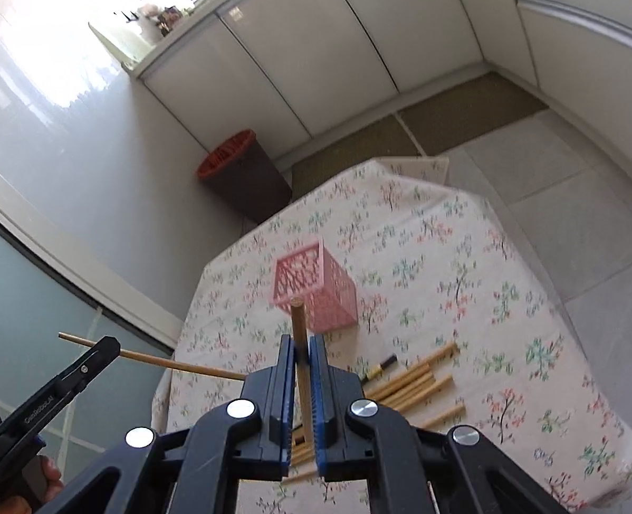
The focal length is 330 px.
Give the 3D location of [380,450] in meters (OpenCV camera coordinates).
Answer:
(0.015, 0.043, 0.063)

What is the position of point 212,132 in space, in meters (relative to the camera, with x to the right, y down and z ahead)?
(-0.424, -0.520, 1.232)

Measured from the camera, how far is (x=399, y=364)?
364mm

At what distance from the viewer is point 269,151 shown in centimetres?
132.8

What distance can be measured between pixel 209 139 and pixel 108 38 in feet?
2.127

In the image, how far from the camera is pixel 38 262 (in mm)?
418

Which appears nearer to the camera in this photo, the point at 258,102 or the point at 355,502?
the point at 355,502

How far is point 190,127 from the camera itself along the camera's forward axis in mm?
1204

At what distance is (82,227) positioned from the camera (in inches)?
25.01

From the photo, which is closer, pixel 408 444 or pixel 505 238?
pixel 408 444

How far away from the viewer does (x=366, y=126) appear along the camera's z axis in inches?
50.27

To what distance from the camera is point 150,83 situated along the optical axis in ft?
3.391

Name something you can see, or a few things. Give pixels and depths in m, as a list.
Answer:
- basket [316, 295]: 0.379 m

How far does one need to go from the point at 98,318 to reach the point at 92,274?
0.085 metres

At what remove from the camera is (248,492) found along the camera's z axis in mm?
344

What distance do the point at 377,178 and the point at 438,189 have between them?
125 millimetres

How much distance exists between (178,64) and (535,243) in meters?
1.287

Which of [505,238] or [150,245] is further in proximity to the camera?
[150,245]
